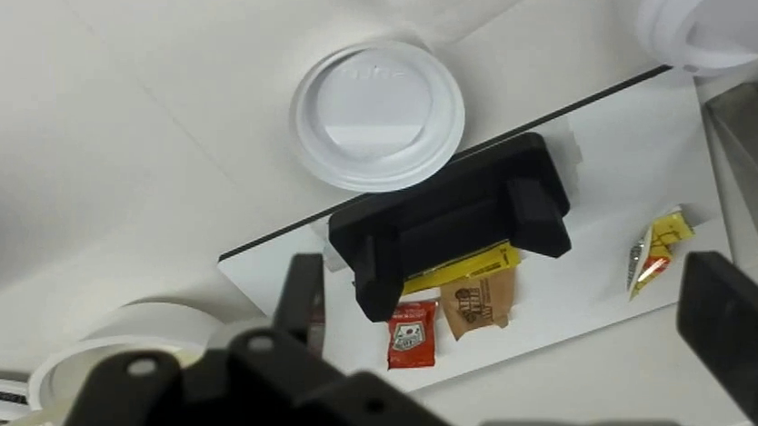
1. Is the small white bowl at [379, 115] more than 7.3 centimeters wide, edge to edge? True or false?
True
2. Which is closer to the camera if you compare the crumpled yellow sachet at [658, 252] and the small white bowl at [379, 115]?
The small white bowl
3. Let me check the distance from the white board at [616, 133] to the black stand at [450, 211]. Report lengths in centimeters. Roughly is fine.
10 centimeters
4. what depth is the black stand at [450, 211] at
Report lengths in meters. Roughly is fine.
0.38 meters
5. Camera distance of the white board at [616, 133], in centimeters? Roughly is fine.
37 centimeters
